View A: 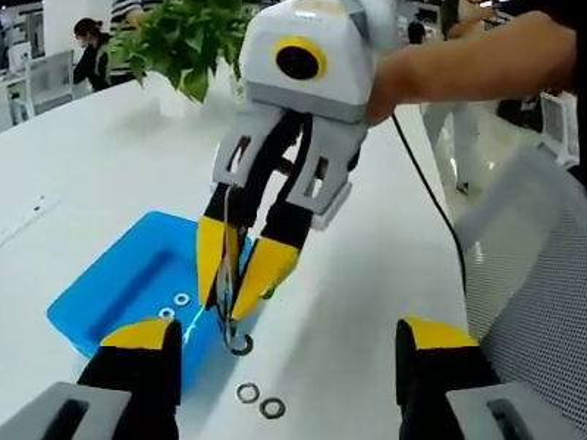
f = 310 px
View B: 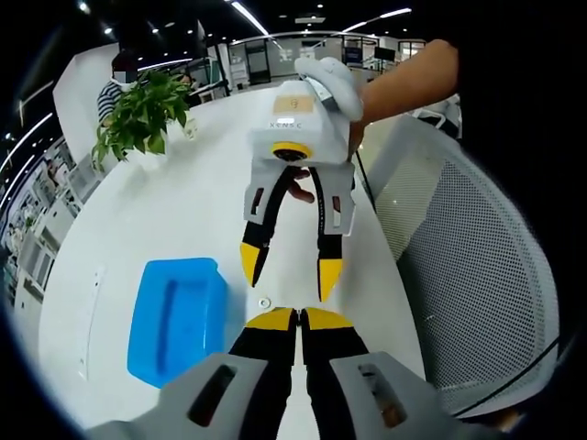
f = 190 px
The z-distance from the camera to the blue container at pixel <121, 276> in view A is 26.9 cm.
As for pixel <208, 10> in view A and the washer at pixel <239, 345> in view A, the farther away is pixel <208, 10> in view A.
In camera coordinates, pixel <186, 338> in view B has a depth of 18.7 cm.
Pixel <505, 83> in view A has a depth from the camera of 22.0 cm.
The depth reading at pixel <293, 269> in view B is 25.5 cm.
